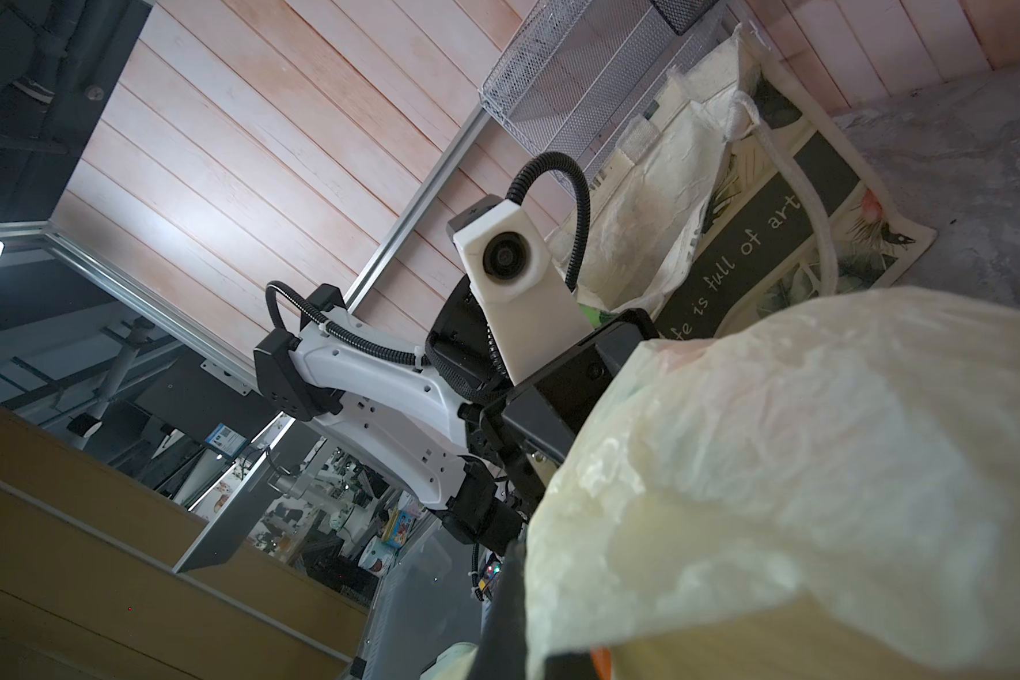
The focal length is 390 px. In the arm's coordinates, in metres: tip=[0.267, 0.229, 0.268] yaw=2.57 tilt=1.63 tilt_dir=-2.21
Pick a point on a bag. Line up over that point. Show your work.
Bag: at (796, 442)
Spot straight below the gripper: below the picture
Error right in the picture ≈ 0.063 m
Error up in the picture ≈ -0.025 m, after correcting for the viewing angle (in raw pixels, the point is above the landing spot)
Picture right, in the arm's axes = (cos(yaw), sin(yaw)) = (cos(2.57), sin(2.57)) = (-0.841, 0.541)
Picture up, in the arm's axes = (-sin(yaw), cos(yaw)) = (-0.541, -0.841)
Move = error right · picture right + error up · picture up = 0.063 · (-0.841, 0.541) + (-0.025) · (-0.541, -0.841) = (-0.039, 0.055) m
Goal = tip + move = (0.267, 0.229) + (-0.039, 0.055) = (0.228, 0.284) m
Length of the move = √((-0.039)² + 0.055²) = 0.067 m
Lined up already (within 0.02 m)? 0.067 ≥ 0.02, so no
